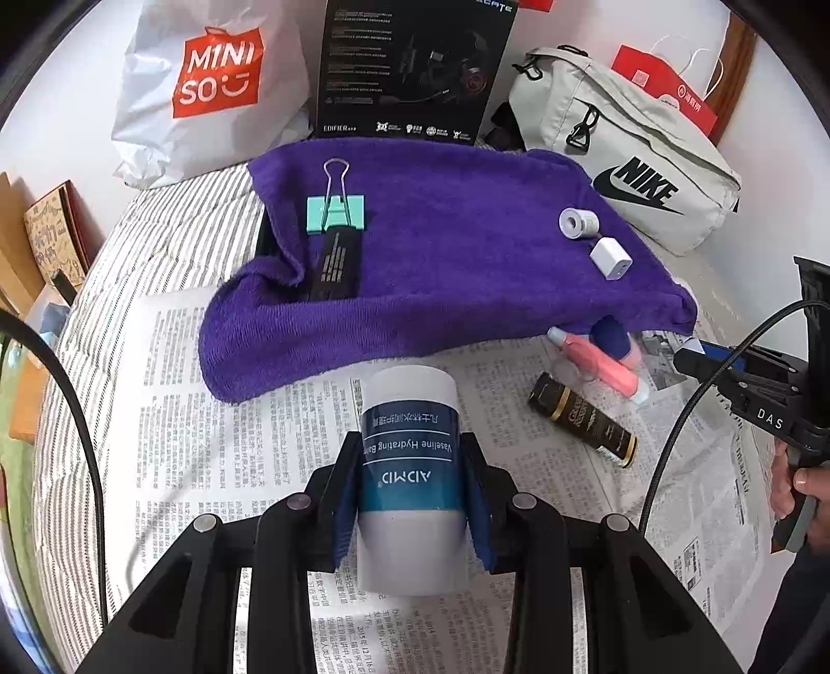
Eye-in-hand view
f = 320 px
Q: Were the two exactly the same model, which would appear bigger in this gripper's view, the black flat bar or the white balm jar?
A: the white balm jar
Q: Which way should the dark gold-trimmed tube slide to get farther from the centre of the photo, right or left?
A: right
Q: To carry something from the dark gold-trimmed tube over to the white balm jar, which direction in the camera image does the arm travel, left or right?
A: left
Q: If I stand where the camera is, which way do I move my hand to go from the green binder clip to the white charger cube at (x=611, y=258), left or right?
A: right
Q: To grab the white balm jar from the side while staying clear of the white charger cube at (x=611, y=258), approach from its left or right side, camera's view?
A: left
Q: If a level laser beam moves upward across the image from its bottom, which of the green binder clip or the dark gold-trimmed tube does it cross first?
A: the dark gold-trimmed tube
